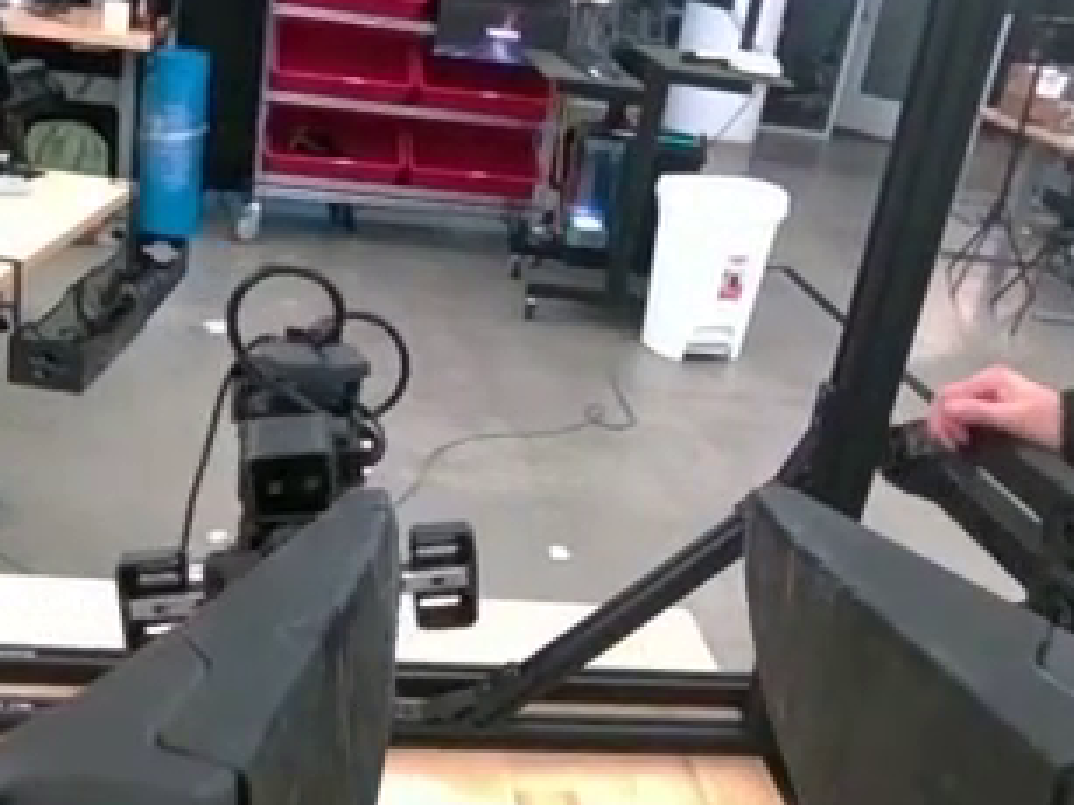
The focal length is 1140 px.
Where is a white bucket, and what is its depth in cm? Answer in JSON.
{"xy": [722, 215], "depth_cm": 389.8}
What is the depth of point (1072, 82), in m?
5.12
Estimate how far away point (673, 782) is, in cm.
80.4
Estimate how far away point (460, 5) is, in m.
4.51
